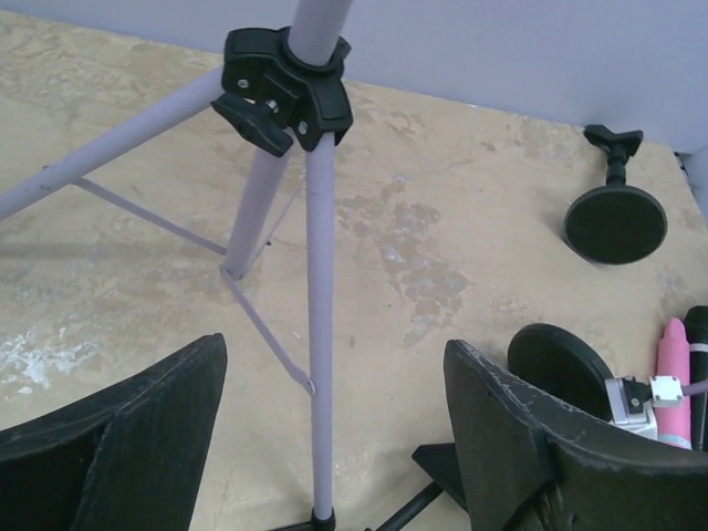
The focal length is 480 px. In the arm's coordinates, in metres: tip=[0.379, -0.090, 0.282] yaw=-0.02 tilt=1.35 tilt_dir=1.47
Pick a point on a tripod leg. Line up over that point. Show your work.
Tripod leg: at (187, 102)
Spot straight below the gripper: (227, 452)
Error right in the picture: about -0.062 m
Error up in the picture: about 0.121 m
Picture right, in the arm's axes = (cos(yaw), sin(yaw)) = (cos(-0.02), sin(-0.02)) = (1.000, -0.020)
Picture up, in the arm's axes = (-sin(yaw), cos(yaw)) = (0.020, 1.000)
Move = error right * picture right + error up * picture up = -0.062 * (1.000, -0.020) + 0.121 * (0.020, 1.000) = (-0.060, 0.122) m
New position = tip + move = (0.379, -0.090) + (-0.060, 0.122) = (0.319, 0.032) m
Length of the move = sqrt((-0.060)^2 + 0.122^2) = 0.136 m
Lined up before moving (within 0.02 m)? 0.136 >= 0.02, so no
